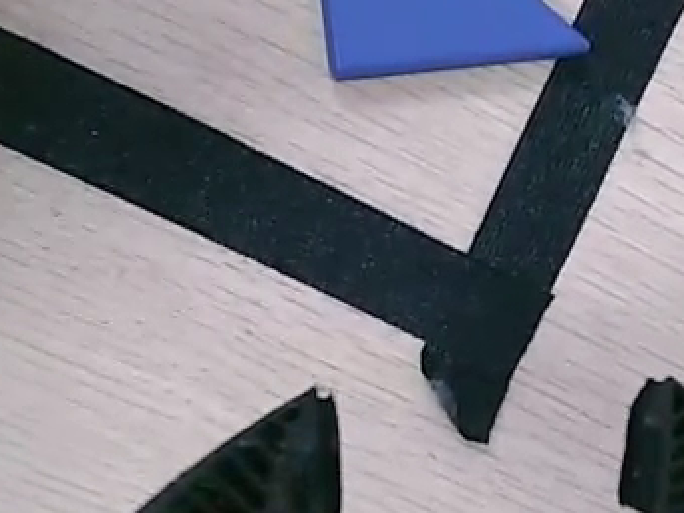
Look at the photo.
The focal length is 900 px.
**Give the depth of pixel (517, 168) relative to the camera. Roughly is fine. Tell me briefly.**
I'd say 7 inches.

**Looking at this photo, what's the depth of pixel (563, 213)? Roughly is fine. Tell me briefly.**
I'd estimate 7 inches.

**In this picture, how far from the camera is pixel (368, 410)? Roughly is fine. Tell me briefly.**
It's about 7 inches away.

